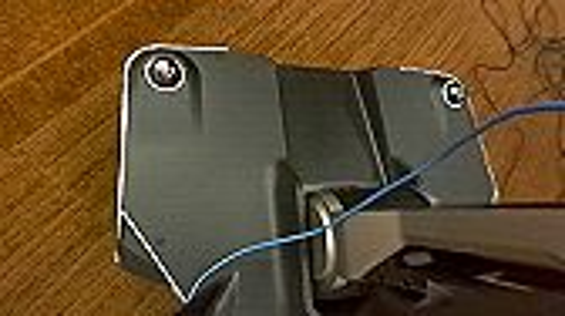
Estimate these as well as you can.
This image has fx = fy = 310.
camera to the spot at pixel column 99, row 18 distance pls
In cm, please. A rough figure will do. Leave out the unit.
Answer:
69
Measure the spot at pixel column 99, row 18 to the spot at pixel column 136, row 119, straight line. In cm, please. A rough figure will do. Leave out the unit.
Answer:
45
The spot at pixel column 89, row 99 vs the spot at pixel column 119, row 200, which is nearer the lens?
Answer:
spot at pixel column 119, row 200
